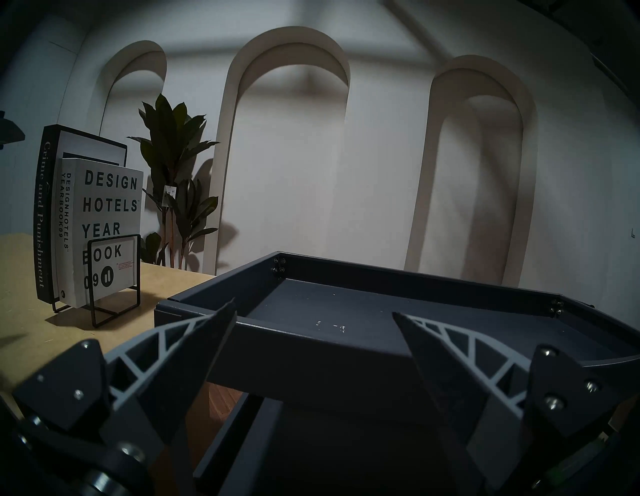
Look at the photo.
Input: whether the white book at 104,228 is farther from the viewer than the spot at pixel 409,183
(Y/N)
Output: N
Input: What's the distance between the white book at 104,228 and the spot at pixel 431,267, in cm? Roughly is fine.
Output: 174 cm
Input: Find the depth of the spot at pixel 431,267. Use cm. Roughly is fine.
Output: 165 cm
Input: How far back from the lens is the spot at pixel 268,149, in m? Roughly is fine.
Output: 1.66 m
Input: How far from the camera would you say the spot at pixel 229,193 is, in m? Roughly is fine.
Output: 1.72 m
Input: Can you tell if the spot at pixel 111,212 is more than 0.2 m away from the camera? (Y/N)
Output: Y
